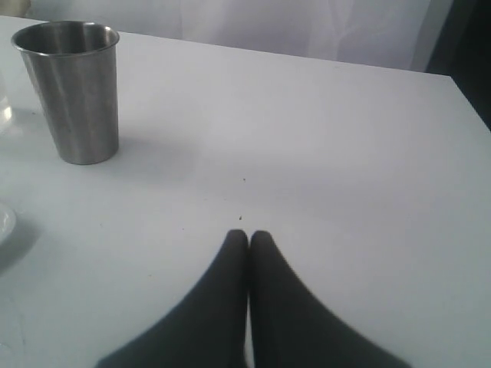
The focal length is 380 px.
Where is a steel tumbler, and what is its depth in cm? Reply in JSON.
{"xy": [73, 91], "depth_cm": 33.8}
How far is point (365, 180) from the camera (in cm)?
41.8
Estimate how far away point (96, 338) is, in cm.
25.4
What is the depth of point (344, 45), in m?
0.742
